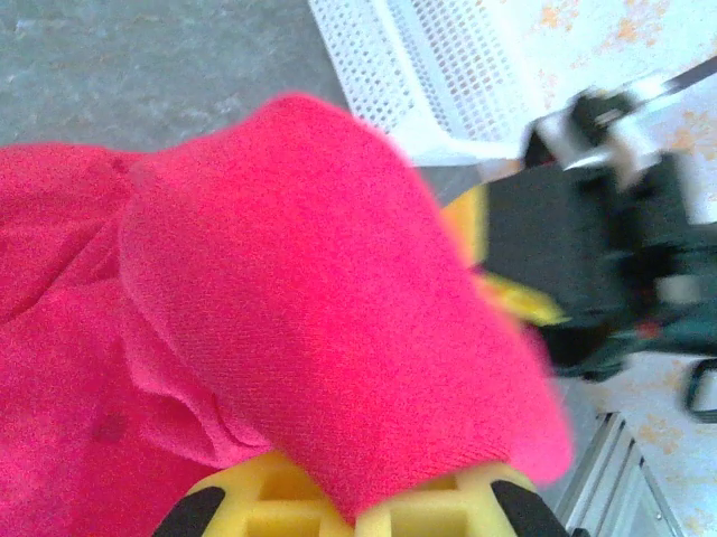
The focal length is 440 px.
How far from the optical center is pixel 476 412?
0.240ft

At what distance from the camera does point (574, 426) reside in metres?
0.546

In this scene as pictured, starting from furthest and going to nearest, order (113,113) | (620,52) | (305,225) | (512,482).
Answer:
(620,52), (113,113), (305,225), (512,482)

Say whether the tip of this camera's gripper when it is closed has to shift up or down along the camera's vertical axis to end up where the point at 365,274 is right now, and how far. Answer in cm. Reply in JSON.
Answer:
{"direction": "up", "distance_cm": 3.4}

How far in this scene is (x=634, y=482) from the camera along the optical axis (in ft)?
1.924

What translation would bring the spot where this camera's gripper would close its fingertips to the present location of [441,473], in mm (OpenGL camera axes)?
(13, 3, 25)

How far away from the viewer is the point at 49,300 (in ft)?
0.698

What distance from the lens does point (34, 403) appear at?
20.3 cm

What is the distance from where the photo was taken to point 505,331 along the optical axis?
84mm

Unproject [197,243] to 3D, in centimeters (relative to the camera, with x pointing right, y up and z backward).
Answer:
(-3.0, 0.5, -8.6)

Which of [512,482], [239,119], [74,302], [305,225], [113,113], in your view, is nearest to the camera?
[512,482]

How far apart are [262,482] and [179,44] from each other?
0.381m

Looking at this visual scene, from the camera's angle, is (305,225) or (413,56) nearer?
(305,225)

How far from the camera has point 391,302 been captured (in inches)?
3.10

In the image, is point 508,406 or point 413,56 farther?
point 413,56

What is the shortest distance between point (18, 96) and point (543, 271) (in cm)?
31.2

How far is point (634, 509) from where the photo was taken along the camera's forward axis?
0.564 metres

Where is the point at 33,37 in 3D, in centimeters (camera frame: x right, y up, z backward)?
(-20.7, 15.1, -28.3)

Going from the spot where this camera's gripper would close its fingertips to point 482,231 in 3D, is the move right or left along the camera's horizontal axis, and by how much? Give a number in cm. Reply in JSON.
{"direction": "right", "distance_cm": 4.6}

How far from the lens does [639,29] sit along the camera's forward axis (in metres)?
0.492

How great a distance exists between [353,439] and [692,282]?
134mm

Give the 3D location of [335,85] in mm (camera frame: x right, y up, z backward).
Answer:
(-18, 194, -463)

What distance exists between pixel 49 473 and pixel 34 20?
28.0cm

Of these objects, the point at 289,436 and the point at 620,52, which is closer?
the point at 289,436

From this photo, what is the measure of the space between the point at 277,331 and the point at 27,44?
12.69 inches

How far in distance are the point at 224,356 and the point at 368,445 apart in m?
0.031

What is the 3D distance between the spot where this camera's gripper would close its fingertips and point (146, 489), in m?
0.178
